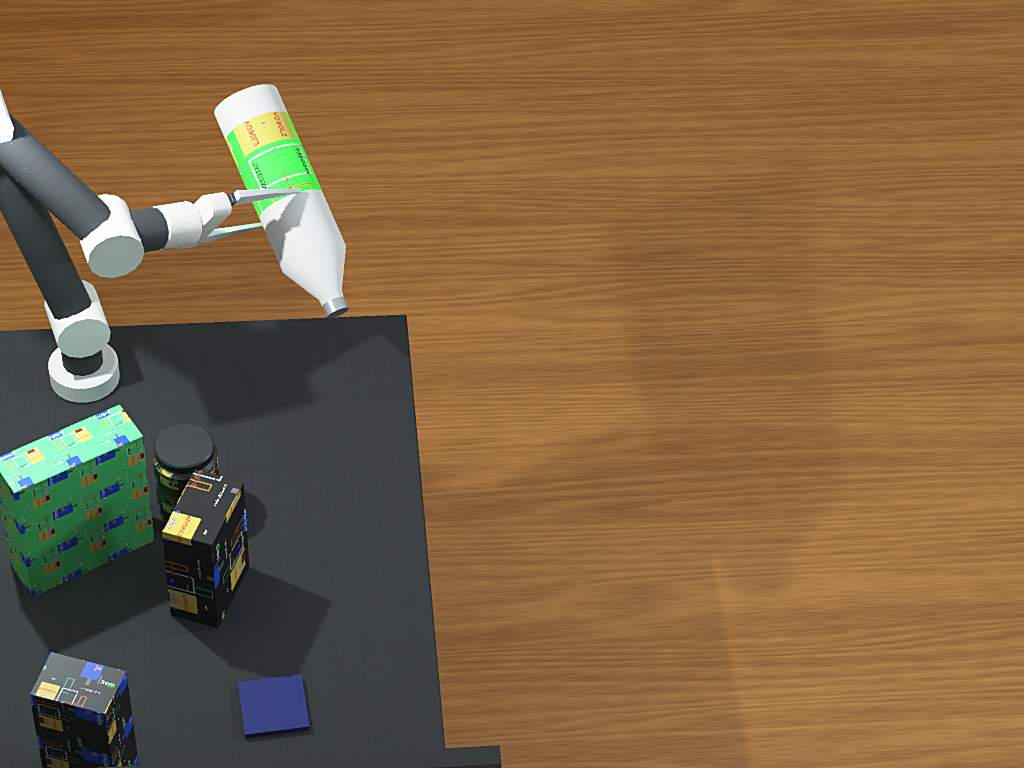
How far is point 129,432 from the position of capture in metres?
2.933

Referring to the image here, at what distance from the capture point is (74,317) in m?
3.127

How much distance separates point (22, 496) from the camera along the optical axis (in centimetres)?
287.6

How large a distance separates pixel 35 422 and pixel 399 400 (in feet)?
1.564

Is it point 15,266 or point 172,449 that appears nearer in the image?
point 172,449

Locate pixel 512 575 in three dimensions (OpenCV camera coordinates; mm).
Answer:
(1, 300, 3847)

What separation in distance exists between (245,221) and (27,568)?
1.497 m

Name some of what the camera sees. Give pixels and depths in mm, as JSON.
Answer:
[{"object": "tile", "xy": [273, 706], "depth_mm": 2902}, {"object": "box", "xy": [75, 500], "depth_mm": 2936}]

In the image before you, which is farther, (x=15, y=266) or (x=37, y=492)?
(x=15, y=266)

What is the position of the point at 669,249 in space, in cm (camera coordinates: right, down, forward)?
(28.0, -23.9, 436.1)

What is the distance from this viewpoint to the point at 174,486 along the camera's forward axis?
9.932ft

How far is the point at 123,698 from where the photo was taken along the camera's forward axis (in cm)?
273.0

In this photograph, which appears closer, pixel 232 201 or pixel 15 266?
pixel 232 201

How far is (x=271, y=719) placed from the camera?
288.9 centimetres

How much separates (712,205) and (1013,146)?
1.981 ft

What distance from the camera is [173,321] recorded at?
4194 mm

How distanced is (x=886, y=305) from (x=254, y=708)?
1765 millimetres

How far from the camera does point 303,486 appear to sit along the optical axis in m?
3.146
